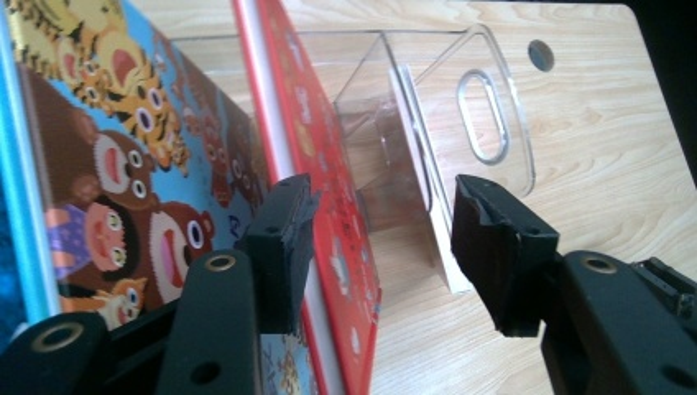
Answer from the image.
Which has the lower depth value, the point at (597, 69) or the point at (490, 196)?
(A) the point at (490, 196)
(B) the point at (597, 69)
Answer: (A)
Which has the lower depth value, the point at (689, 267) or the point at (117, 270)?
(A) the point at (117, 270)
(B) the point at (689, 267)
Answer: (A)
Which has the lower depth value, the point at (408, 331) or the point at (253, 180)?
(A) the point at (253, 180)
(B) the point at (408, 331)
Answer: (A)
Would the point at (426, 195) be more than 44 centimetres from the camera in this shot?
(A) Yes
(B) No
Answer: (B)
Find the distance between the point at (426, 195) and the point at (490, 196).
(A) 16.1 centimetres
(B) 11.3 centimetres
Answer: (A)
